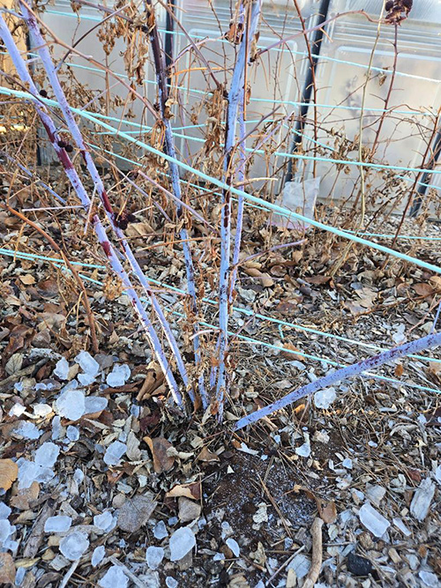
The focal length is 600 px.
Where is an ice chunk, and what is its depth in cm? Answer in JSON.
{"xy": [422, 499], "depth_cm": 63.8}
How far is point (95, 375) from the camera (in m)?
0.724
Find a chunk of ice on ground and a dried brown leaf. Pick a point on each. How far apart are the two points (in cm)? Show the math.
Chunk of ice on ground: pixel (182, 543), depth ≈ 58.5 cm
Dried brown leaf: pixel (135, 513), depth ≈ 60.4 cm
Offset across the image ≈ 5.3 cm
Depth offset = 60.4 - 58.5 = 1.9 cm
Distance = √(offset across the image² + depth offset²) = √(5.3² + 1.9²) = 5.6 cm
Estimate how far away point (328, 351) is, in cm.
83.0
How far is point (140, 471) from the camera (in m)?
0.640
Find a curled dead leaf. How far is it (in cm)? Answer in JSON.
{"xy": [185, 491], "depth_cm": 62.0}
